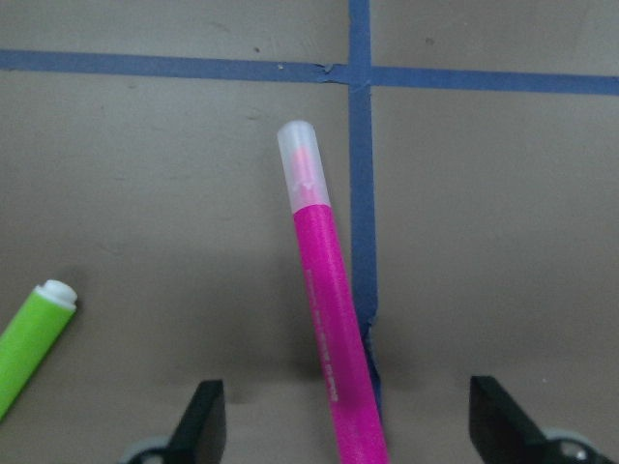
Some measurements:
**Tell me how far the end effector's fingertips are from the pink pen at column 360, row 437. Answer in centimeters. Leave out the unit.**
1.6

